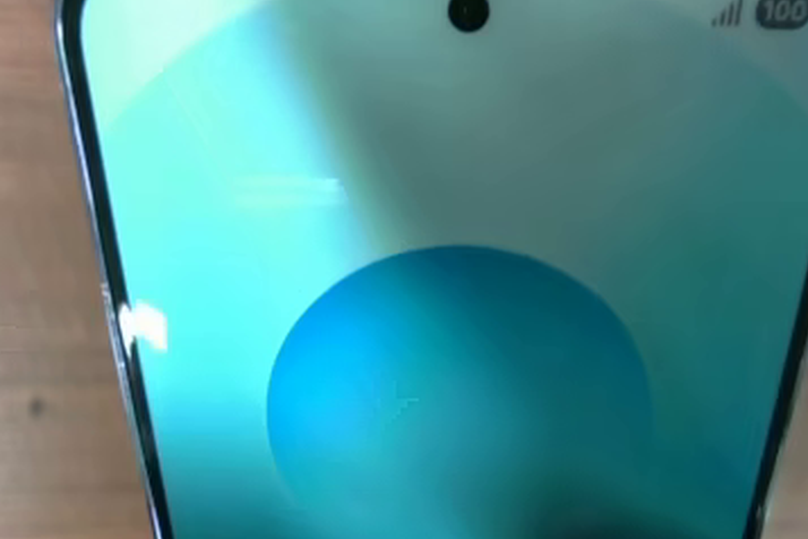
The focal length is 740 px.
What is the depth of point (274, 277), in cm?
7.5
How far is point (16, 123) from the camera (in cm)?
17.8
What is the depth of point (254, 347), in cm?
7.8
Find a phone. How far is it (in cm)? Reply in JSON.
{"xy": [469, 157], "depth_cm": 7.1}
